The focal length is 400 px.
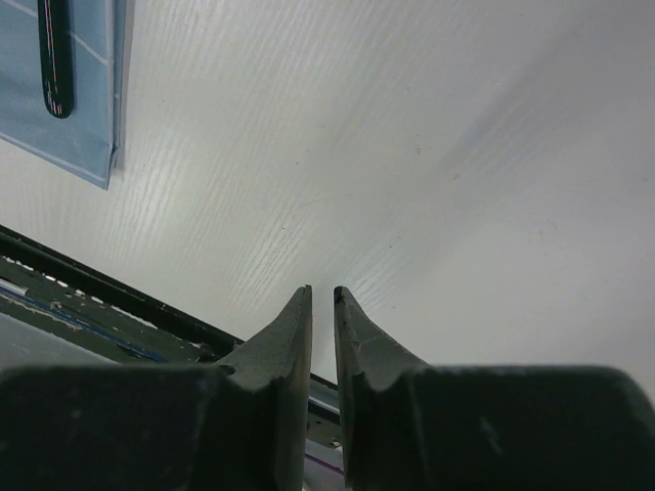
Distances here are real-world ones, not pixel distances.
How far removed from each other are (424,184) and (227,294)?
19.0 cm

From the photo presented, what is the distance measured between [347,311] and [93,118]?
20.4 centimetres

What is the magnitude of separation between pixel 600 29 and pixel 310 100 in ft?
0.41

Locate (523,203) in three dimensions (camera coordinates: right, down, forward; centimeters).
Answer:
(10.7, -2.4, 21.7)

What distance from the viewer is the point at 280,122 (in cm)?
21.5

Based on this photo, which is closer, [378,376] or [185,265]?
[378,376]

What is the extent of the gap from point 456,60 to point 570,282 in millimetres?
159

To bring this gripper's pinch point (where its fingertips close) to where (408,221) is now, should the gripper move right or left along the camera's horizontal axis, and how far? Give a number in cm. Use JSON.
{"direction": "right", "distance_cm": 5.1}

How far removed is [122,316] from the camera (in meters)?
0.39

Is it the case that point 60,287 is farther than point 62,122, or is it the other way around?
point 60,287

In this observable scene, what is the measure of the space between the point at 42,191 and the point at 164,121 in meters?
0.14

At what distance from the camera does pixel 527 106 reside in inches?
7.20

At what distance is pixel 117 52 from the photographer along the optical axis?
0.20 meters

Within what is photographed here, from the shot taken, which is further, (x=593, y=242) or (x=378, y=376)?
(x=593, y=242)

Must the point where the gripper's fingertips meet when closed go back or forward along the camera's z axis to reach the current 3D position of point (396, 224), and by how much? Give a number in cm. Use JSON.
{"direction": "forward", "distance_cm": 9.6}

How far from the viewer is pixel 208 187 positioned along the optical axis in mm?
256

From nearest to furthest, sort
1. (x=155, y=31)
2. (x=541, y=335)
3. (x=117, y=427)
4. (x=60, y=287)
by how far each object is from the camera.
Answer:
(x=117, y=427), (x=155, y=31), (x=541, y=335), (x=60, y=287)

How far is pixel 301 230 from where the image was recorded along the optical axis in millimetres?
265

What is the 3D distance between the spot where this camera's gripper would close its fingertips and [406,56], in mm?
113

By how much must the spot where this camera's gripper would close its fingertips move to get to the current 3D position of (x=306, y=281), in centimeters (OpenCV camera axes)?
(-1.4, 0.9, 15.0)

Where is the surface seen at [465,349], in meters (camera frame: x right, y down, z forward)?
(0.110, 0.082, 0.317)

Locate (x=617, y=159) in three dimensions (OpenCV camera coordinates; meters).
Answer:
(0.140, -0.042, 0.190)

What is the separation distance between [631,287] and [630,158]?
0.10 meters

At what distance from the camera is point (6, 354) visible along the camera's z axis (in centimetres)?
51.5

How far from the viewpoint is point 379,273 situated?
10.93 inches

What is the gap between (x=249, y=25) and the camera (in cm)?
18.4

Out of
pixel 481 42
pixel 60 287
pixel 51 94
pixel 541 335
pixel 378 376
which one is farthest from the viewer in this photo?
pixel 60 287
